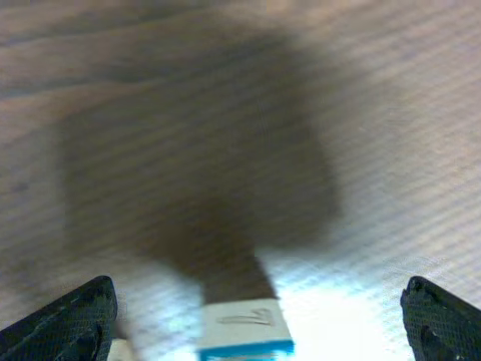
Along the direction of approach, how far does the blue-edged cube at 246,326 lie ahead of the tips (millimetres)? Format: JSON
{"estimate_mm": 6}
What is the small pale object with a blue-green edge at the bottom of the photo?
A small block
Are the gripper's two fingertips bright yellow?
No, the gripper's fingertips are black.
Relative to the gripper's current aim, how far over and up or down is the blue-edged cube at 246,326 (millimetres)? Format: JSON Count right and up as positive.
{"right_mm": -3, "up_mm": -20}
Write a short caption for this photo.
Gripper above a wood-grain surface
